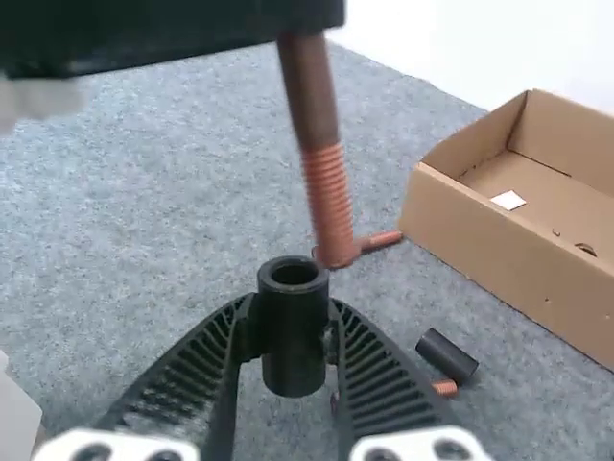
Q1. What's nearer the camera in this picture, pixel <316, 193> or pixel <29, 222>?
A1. Pixel <316, 193> is closest.

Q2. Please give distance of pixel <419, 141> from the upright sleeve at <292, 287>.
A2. Close to 36.7 cm.

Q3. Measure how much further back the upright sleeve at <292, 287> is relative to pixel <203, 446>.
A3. I'd say 3.8 cm.

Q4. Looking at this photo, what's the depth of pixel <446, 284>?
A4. 31.6 cm.

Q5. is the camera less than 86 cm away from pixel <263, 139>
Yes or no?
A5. yes

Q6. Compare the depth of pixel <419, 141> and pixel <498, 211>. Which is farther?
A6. Pixel <419, 141>, it's more distant.

